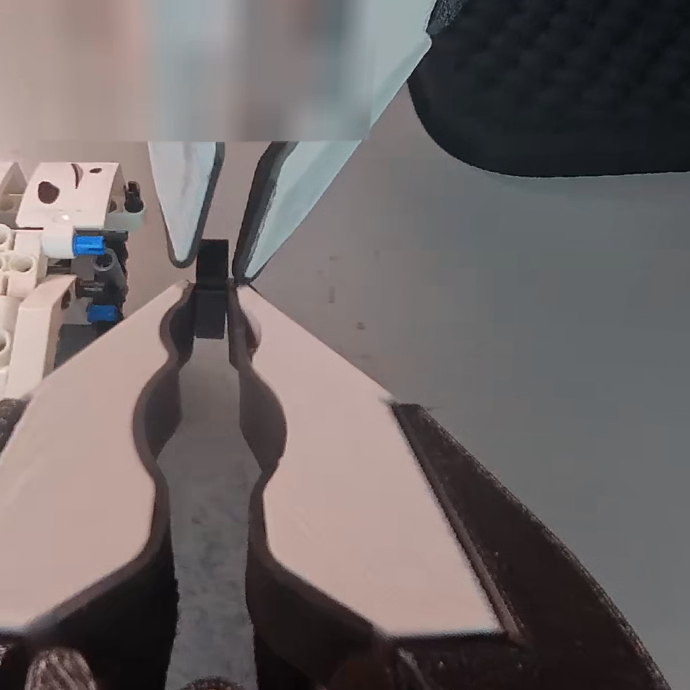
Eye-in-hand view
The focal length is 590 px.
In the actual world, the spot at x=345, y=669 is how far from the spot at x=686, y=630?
About 19.5cm.
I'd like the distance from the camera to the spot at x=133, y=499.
Its depth is about 7.4cm.
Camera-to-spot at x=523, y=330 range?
Estimated at 25.3cm.
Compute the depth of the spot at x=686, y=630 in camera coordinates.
Somewhere near 21.5cm.
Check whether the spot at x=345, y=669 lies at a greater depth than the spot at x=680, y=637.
no
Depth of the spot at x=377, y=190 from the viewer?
The depth is 27.0cm.
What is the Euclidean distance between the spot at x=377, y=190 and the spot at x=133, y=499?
I get 21.9cm.
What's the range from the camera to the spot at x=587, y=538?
The camera is 22.2cm from the spot at x=587, y=538.
